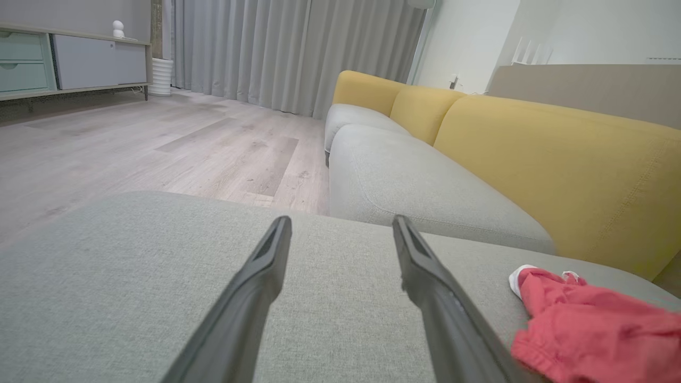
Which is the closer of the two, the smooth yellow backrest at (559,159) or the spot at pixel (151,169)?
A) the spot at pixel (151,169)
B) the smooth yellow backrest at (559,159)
B) the smooth yellow backrest at (559,159)
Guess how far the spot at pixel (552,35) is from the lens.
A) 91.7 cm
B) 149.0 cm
B) 149.0 cm
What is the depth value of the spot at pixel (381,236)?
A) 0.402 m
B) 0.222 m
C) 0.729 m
A) 0.402 m
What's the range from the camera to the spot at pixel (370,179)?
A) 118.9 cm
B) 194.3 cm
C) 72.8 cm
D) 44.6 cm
C) 72.8 cm
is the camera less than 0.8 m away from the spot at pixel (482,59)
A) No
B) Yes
A) No
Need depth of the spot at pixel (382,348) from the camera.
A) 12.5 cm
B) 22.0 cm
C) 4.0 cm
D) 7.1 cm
B) 22.0 cm
